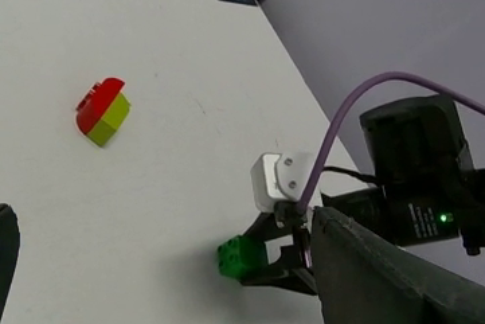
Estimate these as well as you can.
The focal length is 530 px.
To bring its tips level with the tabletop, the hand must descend 26.9 centimeters.
